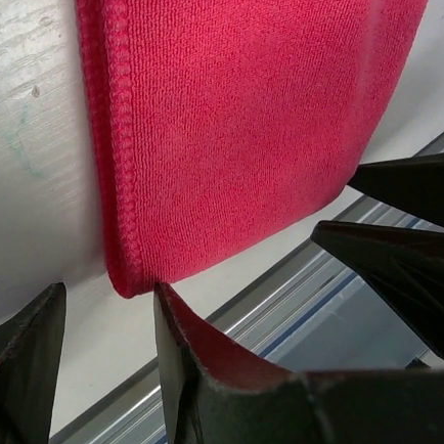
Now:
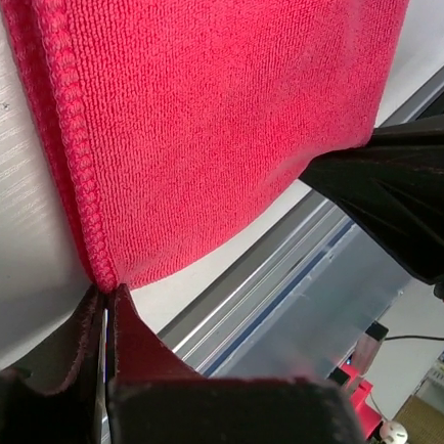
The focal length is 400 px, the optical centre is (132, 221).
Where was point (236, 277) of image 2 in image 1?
[268, 286]
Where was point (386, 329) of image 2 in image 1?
[427, 368]
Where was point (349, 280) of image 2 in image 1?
[384, 307]
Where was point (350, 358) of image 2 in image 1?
hidden
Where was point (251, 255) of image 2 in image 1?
[282, 266]
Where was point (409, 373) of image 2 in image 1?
out of view
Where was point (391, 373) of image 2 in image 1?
hidden
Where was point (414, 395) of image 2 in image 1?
out of view
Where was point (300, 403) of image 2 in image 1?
on the gripper
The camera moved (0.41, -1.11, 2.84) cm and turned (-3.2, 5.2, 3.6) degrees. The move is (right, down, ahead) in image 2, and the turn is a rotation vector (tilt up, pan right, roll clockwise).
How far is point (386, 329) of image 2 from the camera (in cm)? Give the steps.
Same point in image 1: (427, 368)
Lens distortion: too large to triangulate
Estimated depth ≈ 67.9 cm
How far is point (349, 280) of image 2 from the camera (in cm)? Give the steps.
Same point in image 1: (384, 307)
Lens distortion: small
Corrected for the turn = (384, 307) rotated by (3.2, -5.2, -3.6) degrees = (338, 266)
Parallax in y = 266 - 280 = -14 px
Pixels from centre = 266 - 221 = 45 px
Depth = (focal length × move down - pixels from centre × move ahead) / parallax = (400 × (-1.11) - 45 × 2.84) / (-14) = (-444 - 127.8) / (-14) = -571.8 / (-14) = 40.8 cm
